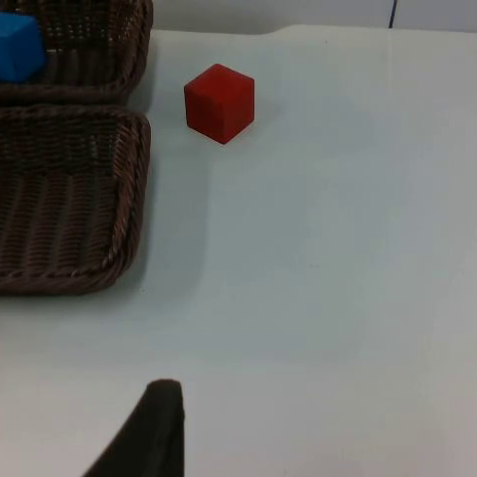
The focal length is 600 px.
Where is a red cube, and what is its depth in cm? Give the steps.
Location: (221, 96)
Edges: (186, 85), (253, 119)
Apparent size = √((253 - 186)² + (119 - 85)²) = 75 px
True size ≈ 7.6 cm
Depth = focal length × true size / apparent size = 600 × 7.6 / 75 = 60.8 cm
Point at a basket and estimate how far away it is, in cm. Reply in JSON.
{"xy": [17, 201], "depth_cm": 53.4}
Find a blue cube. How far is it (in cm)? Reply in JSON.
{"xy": [6, 40], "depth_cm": 59.9}
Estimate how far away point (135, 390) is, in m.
0.426
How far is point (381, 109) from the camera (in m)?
0.621
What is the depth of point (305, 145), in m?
0.588
